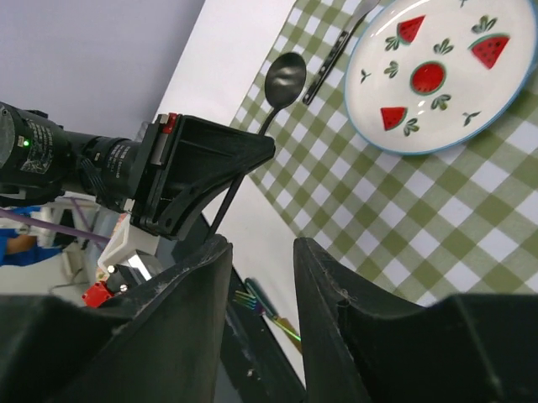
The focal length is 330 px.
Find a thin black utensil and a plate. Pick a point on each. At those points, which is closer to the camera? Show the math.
Thin black utensil: pixel (329, 65), depth ≈ 48.4 cm
Plate: pixel (438, 67), depth ≈ 37.1 cm
Compare the depths: 37.1 < 48.4
Closer to the camera: plate
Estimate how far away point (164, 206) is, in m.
0.27
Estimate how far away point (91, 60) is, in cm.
77.3
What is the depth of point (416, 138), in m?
0.38
